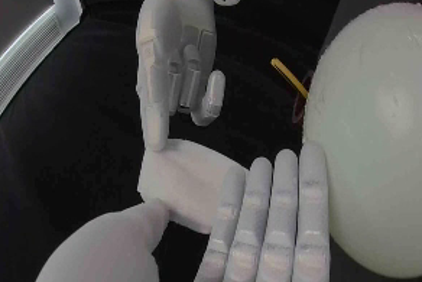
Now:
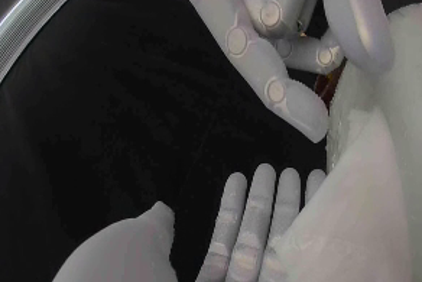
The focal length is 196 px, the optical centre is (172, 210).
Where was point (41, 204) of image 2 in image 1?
[37, 240]
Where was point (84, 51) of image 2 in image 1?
[76, 90]
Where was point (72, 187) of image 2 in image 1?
[68, 222]
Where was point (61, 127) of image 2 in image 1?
[55, 165]
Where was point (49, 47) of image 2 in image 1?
[43, 86]
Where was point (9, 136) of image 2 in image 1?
[5, 174]
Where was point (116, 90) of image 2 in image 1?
[107, 127]
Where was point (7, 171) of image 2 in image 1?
[3, 208]
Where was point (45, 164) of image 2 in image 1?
[40, 200]
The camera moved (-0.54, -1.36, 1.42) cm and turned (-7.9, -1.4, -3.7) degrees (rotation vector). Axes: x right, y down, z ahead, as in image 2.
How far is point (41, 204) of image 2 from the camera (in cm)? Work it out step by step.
In image 1: (37, 240)
Lens distortion: too large to triangulate
Estimated depth: about 63.4 cm
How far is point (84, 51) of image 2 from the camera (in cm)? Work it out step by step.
In image 1: (76, 90)
Lens distortion: too large to triangulate
Estimated depth: about 74.2 cm
